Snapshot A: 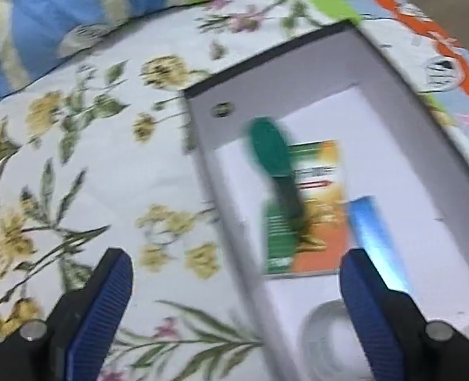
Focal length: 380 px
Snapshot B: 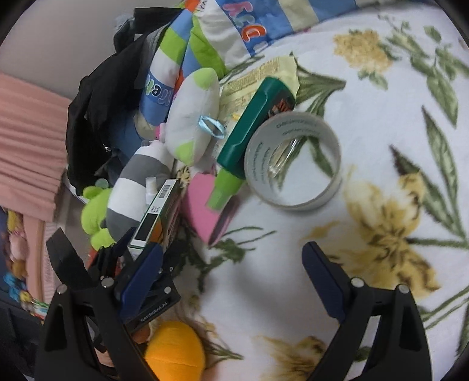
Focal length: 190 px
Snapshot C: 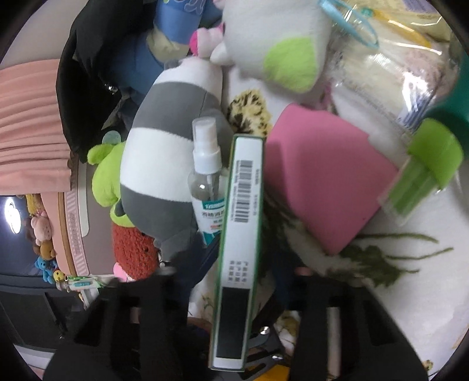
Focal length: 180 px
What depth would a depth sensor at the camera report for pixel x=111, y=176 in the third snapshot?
0.255 metres

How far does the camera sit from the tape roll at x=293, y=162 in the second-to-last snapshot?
0.181 metres

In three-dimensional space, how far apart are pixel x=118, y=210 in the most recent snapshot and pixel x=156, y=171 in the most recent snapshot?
0.073 metres

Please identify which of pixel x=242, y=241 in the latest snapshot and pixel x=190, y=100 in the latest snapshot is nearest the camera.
pixel x=242, y=241 in the latest snapshot

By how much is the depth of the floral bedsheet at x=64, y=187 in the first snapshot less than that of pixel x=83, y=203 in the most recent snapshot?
0.181 metres

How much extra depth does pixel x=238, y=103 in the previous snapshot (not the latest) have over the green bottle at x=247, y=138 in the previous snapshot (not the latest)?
0.084 metres

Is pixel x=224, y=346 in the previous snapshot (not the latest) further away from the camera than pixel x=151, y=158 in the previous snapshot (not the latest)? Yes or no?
no

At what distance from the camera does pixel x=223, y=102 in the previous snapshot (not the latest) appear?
0.263 metres

